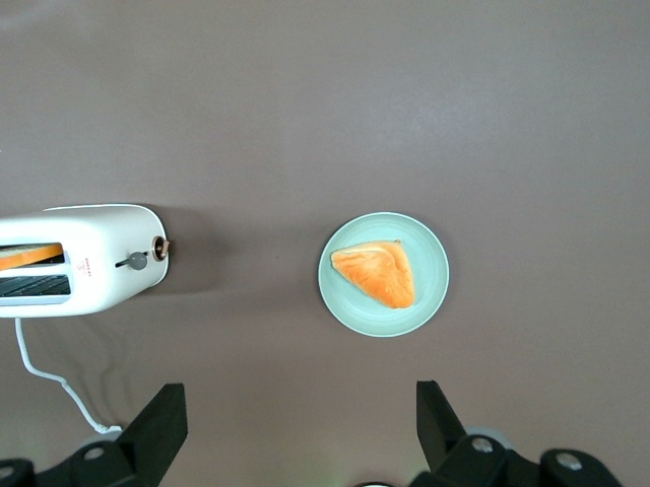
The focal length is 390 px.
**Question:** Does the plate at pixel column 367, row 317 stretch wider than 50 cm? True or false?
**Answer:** False

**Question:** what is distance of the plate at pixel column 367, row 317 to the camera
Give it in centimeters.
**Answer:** 62.2

